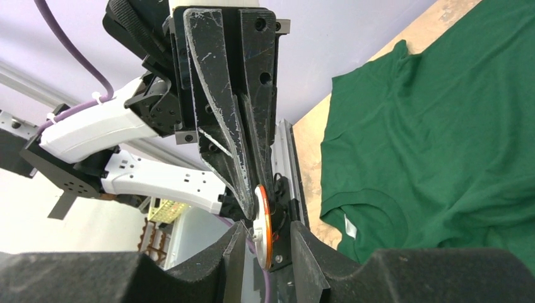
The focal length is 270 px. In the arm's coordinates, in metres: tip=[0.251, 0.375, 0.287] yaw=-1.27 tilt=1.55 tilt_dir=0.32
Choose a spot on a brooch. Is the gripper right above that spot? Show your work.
Brooch: pixel (263, 215)
Going straight down, the gripper lands at: (268, 222)
Error right in the picture ≈ 0.010 m
Error up in the picture ≈ -0.005 m (measured in the arm's xy plane; from this camera angle, the point appears above the landing spot)
Picture right, in the arm's axes = (cos(yaw), sin(yaw)) = (cos(-1.27), sin(-1.27)) = (0.296, -0.955)
Picture up, in the arm's axes = (-sin(yaw), cos(yaw)) = (0.955, 0.296)
Move = error right * picture right + error up * picture up = 0.010 * (0.296, -0.955) + (-0.005) * (0.955, 0.296) = (-0.002, -0.011) m
New position = tip + move = (0.251, 0.375) + (-0.002, -0.011) = (0.249, 0.364) m
Distance to move = sqrt((-0.002)^2 + (-0.011)^2) = 0.011 m
Lined up (within 0.02 m)? 0.011 < 0.02, so yes
